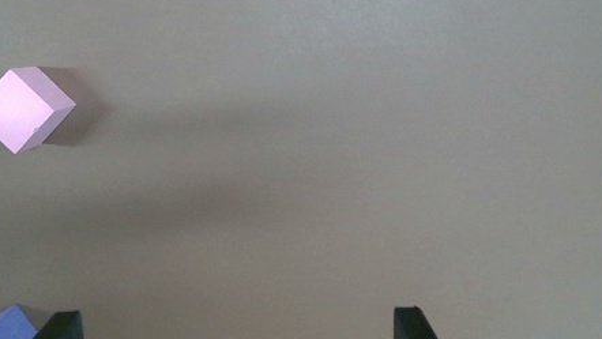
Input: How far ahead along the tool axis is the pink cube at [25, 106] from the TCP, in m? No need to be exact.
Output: The pink cube at [25, 106]: 0.37 m.
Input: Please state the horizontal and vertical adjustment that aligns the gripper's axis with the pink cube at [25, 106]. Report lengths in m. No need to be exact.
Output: It's 0.24 m to the left and 0.03 m up.
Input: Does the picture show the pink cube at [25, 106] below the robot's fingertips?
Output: No.
